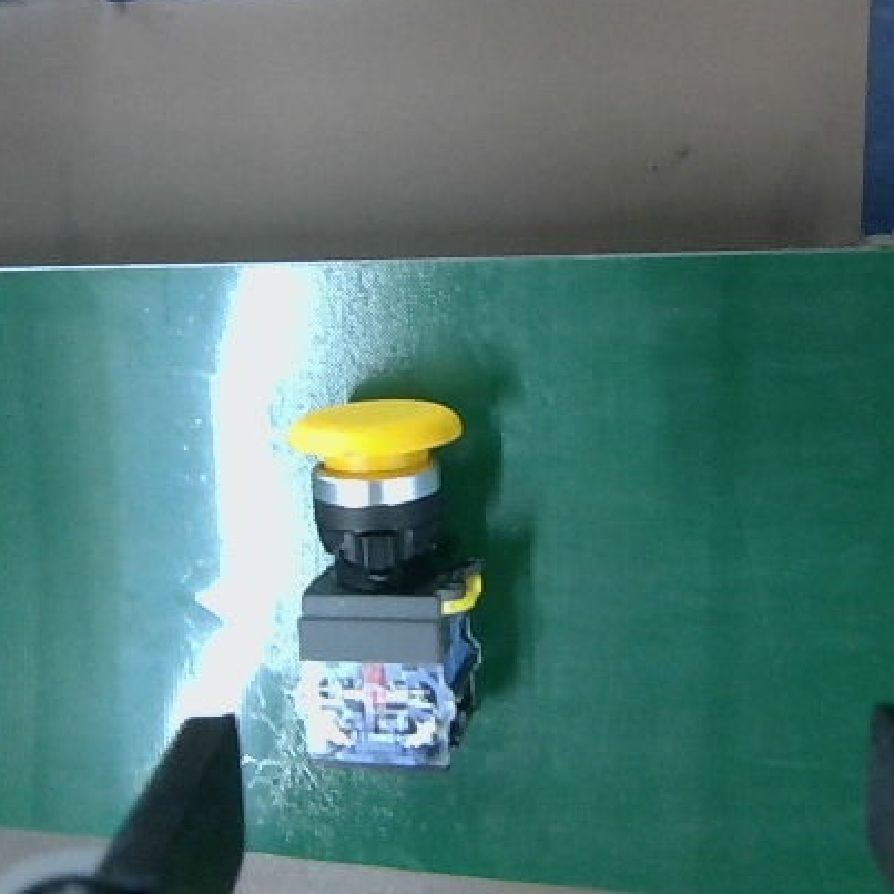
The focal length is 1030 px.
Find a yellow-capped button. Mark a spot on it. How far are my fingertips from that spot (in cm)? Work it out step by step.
Where the fingertips would meet: at (548, 733), depth: about 16.0 cm
Yellow-capped button: at (376, 438), depth: about 22.7 cm
Forward = object depth - fingertip depth = 22.7 - 16.0 = 6.7 cm
Right of the fingertips: about -3.3 cm
Down from the fingertips: about -4.1 cm
Straight-line distance = sqrt(forward^2 + right^2 + down^2) = sqrt(6.7^2 + (-3.3)^2 + (-4.1)^2) = 8.5 cm
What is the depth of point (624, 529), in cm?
24.3
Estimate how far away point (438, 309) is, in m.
0.25
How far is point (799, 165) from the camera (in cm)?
29.5
